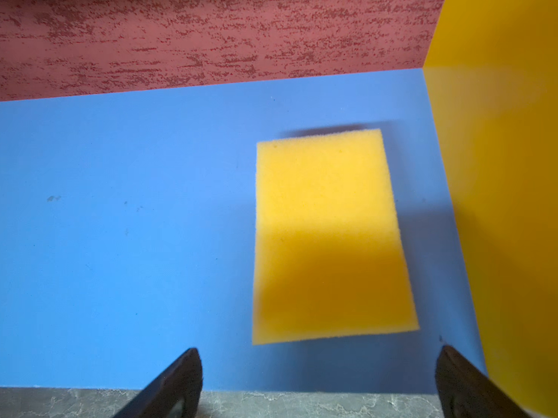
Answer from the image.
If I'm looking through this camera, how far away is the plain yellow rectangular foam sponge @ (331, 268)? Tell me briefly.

Estimated at 11.6 cm.

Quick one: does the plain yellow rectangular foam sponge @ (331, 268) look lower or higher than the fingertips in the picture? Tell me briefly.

The plain yellow rectangular foam sponge @ (331, 268) is higher in the picture.

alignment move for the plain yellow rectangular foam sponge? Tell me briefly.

That's 0.6 cm to the right and 1.8 cm up.

